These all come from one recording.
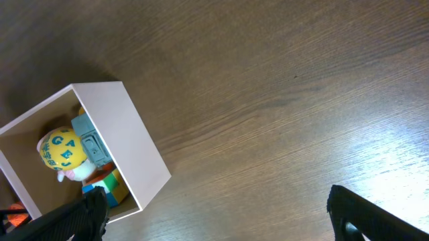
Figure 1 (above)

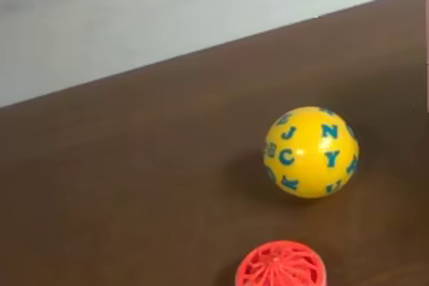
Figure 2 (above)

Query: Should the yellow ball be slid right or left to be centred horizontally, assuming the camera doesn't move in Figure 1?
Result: right
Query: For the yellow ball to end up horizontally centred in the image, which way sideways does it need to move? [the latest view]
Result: left
